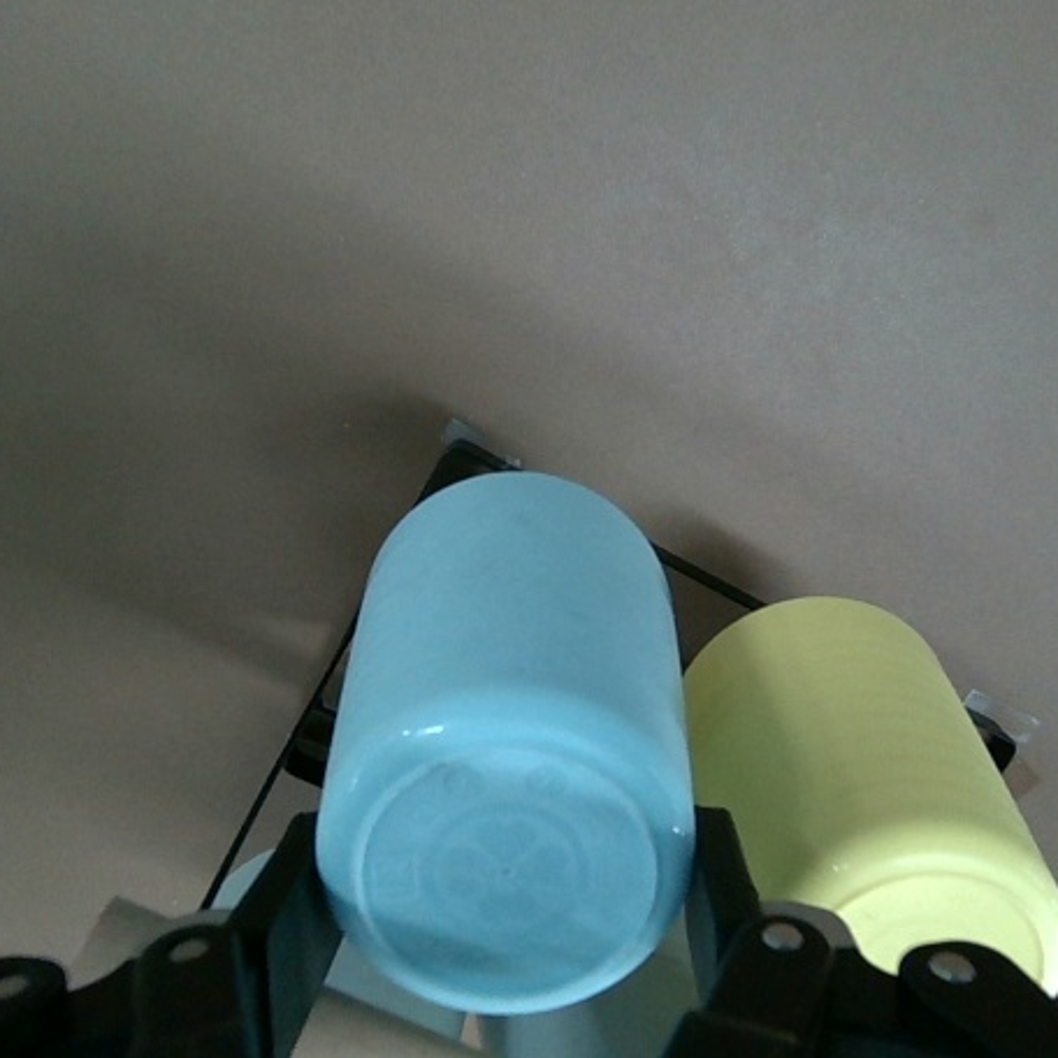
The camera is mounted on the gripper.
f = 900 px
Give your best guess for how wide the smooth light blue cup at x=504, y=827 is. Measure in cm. 5.9 cm
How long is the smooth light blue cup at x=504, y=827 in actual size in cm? 10.5 cm
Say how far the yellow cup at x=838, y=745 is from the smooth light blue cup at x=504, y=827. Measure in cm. 8.1 cm
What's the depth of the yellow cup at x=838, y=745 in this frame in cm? 18.6 cm
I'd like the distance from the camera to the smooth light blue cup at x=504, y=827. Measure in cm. 13.9 cm
